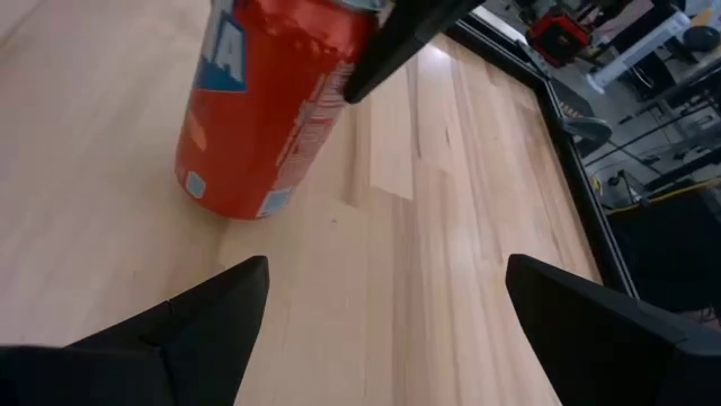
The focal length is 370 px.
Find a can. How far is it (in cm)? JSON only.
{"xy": [284, 45], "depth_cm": 12.5}
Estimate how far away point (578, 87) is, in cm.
353.1
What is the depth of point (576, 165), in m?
0.467
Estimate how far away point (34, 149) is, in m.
0.176
